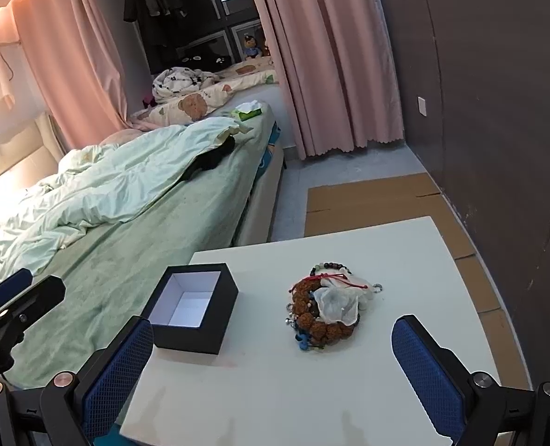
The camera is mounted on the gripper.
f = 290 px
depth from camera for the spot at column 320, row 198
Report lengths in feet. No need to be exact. 5
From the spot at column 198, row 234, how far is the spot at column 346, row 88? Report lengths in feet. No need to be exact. 5
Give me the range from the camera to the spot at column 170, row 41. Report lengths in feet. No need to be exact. 7
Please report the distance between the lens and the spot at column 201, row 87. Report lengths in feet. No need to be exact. 7
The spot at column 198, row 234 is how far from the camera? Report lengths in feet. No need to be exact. 2
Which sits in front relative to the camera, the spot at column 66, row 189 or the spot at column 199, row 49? spot at column 66, row 189
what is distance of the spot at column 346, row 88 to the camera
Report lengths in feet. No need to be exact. 5
